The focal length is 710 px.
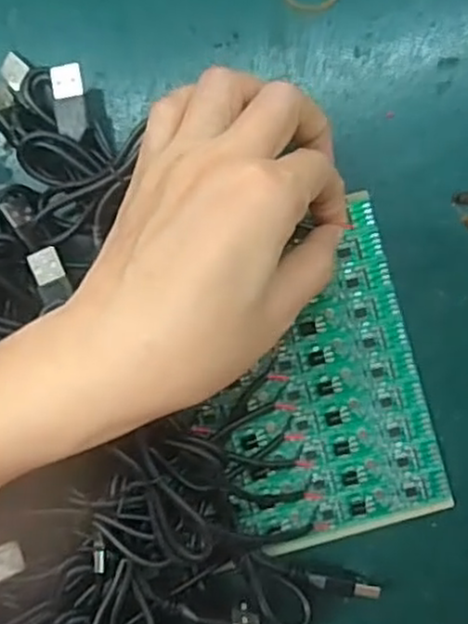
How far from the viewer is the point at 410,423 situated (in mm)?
307

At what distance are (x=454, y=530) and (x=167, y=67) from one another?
9.37 inches

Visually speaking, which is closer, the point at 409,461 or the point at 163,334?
the point at 163,334

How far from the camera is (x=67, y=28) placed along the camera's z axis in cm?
30.6

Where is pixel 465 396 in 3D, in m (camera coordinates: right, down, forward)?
(0.103, 0.038, 0.309)

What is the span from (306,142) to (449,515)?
0.17m

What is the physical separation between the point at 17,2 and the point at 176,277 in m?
0.17

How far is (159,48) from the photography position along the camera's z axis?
1.006 ft

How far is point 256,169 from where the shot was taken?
228mm

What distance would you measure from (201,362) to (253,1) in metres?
0.17

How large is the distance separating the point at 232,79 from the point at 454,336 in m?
0.15

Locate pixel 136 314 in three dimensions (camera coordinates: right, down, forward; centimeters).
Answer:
(-3.0, 0.1, 22.3)

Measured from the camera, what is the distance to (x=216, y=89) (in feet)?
0.82

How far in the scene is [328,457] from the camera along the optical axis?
1.015 ft

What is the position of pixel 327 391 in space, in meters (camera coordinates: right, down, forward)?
(0.041, 0.034, 0.309)

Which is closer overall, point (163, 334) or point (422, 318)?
point (163, 334)

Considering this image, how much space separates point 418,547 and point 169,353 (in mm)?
162

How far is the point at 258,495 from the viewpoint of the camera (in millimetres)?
312

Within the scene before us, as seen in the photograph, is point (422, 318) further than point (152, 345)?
Yes

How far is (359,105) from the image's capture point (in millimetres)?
304

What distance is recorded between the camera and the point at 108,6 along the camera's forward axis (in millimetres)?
306
